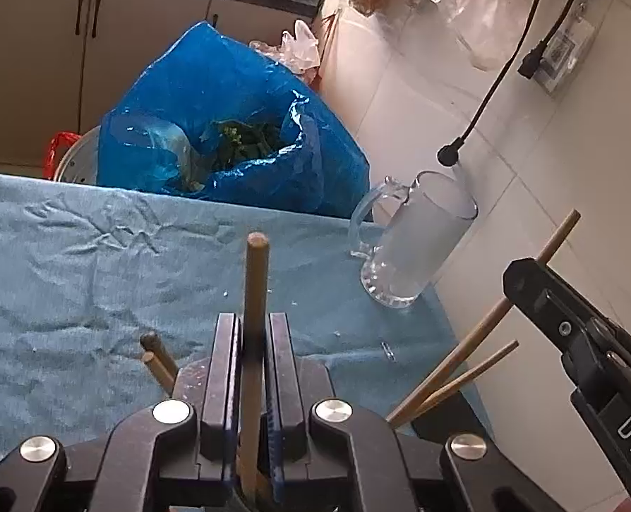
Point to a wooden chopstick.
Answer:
(255, 293)

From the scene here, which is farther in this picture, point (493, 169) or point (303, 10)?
point (303, 10)

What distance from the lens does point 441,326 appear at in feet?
1.745

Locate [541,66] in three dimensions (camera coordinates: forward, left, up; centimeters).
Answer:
(51.3, -33.1, 25.4)

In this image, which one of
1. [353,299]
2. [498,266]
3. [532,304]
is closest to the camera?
[532,304]

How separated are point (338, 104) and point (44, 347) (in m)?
0.964

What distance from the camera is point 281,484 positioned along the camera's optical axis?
0.069m

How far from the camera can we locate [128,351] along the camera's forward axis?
1.156 feet

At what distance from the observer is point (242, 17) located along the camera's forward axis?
1.180 m

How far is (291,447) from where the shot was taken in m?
0.076

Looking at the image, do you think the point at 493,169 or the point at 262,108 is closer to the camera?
the point at 493,169

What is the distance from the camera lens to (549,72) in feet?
1.647

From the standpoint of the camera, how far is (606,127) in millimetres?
439

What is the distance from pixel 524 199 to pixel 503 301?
1.506 feet

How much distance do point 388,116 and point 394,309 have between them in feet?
1.686

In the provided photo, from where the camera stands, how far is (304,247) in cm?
53.7

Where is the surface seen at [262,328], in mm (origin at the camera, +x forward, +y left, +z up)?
(121, 15, -21)

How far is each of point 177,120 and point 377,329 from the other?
0.470 meters
